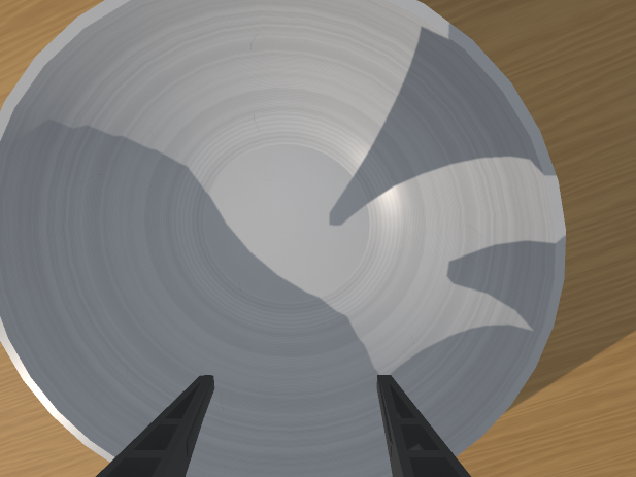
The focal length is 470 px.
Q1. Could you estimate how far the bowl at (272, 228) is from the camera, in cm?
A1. 20.9cm.

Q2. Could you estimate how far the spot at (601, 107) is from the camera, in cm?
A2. 19.4cm.

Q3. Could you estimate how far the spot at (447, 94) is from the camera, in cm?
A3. 15.1cm.

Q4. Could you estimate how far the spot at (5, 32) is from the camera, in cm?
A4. 19.0cm.

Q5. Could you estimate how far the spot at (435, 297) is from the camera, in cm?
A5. 19.6cm.

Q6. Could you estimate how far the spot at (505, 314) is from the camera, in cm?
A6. 16.7cm.

